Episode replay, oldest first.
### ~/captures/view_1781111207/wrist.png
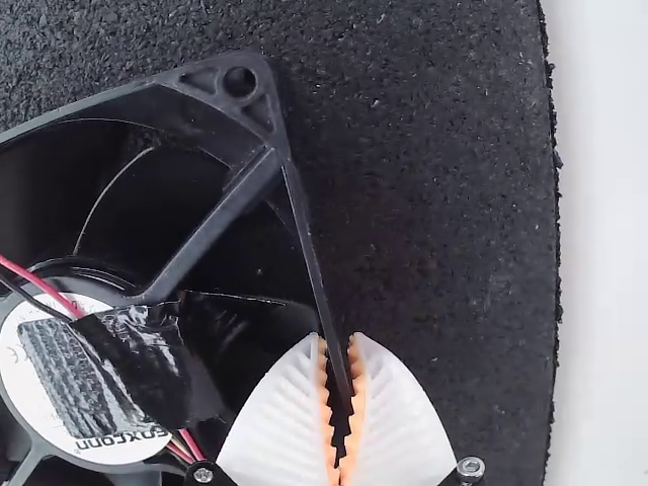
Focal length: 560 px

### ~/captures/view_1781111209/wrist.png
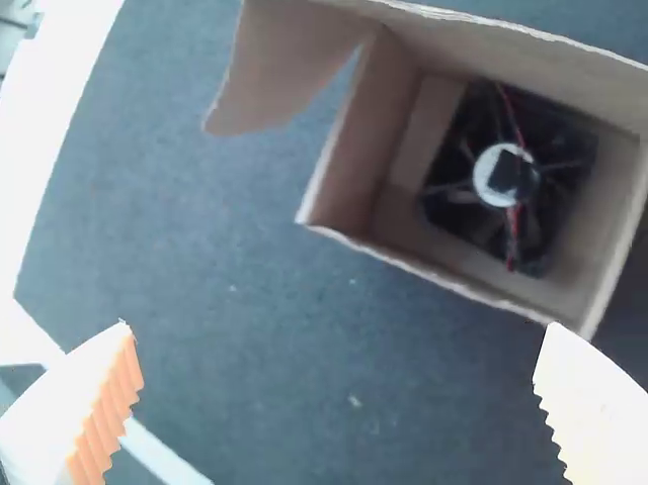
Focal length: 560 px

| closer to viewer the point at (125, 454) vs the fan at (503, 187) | The fan at (503, 187) |
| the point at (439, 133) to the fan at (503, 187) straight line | 7 cm |
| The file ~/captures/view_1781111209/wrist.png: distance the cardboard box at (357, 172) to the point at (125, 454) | 35 cm |
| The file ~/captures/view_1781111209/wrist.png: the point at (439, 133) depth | 36 cm |
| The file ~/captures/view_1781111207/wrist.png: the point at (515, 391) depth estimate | 15 cm |
